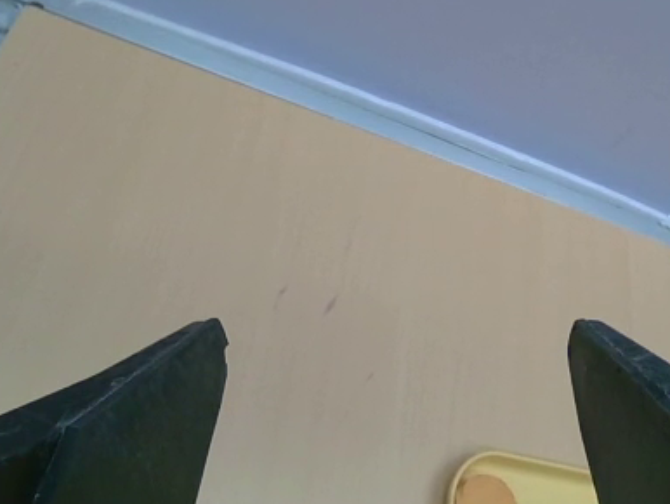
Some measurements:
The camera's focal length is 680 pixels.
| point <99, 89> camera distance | 48.6 centimetres. |
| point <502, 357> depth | 48.0 centimetres. |
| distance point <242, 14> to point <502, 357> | 32.3 centimetres. |
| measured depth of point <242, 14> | 52.9 centimetres. |
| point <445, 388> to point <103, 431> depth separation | 35.4 centimetres. |
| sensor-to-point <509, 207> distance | 55.1 centimetres. |
